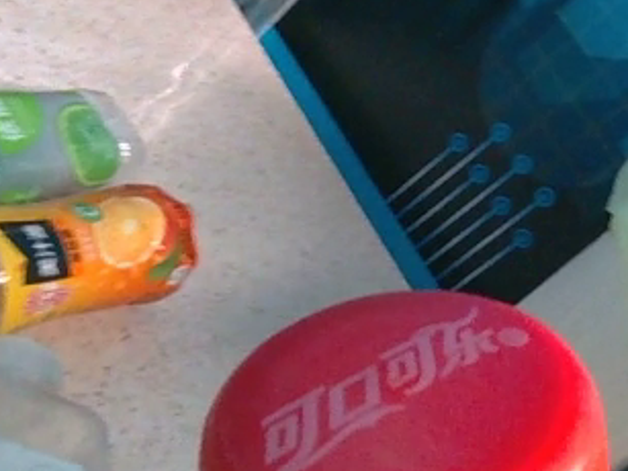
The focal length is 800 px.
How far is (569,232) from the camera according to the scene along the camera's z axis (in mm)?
682

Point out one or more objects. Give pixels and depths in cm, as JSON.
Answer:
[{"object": "red-capped cola bottle", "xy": [404, 467], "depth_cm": 5.4}]

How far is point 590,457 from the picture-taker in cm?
5.6

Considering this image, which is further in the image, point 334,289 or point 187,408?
point 334,289

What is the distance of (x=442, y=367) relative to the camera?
62mm

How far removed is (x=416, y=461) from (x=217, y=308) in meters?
0.466

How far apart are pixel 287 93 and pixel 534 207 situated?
10.06 inches

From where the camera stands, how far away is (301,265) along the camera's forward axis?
0.609 metres

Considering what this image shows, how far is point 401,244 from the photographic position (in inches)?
29.76

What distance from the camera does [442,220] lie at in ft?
2.482

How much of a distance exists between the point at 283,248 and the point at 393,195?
0.703 ft

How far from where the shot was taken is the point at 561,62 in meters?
0.681

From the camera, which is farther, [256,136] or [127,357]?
[256,136]

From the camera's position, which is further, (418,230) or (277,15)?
(277,15)

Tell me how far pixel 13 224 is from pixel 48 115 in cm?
8.5

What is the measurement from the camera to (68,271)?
1.236 feet

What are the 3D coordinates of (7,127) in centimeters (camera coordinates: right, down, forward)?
(-14.2, -5.0, 40.3)

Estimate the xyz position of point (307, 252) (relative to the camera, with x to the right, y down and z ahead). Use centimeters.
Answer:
(-0.3, 1.4, 62.5)
